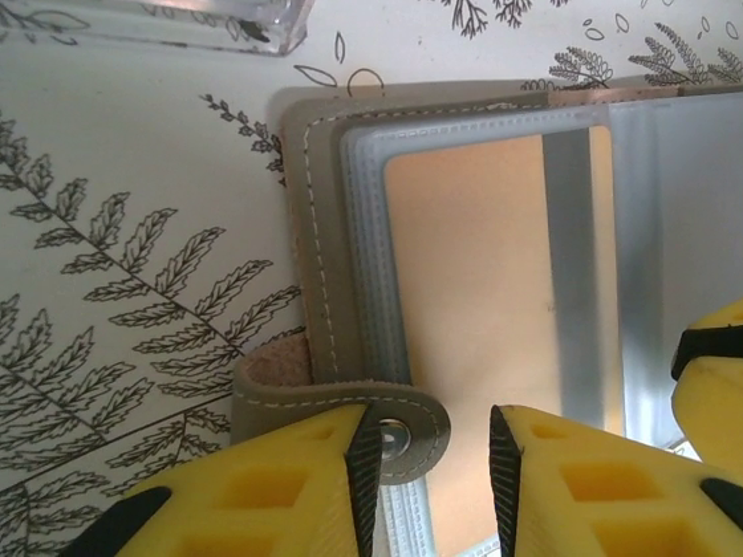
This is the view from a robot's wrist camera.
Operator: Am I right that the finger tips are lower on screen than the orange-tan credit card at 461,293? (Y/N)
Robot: Y.
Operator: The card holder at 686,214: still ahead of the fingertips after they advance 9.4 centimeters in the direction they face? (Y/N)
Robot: N.
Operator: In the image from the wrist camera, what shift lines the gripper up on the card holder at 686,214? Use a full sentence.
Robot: For a straight-on approach to the card holder at 686,214, shift the end effector 6.7 centimeters right and 1.9 centimeters up.
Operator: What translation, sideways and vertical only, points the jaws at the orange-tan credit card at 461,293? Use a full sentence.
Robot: Before approaching the orange-tan credit card at 461,293, the arm must first move 0.5 centimeters right and 1.8 centimeters up.
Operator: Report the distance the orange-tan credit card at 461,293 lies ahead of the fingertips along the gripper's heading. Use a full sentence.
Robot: Along the tool axis, the orange-tan credit card at 461,293 sits beyond the tool tip by 1.7 centimeters.
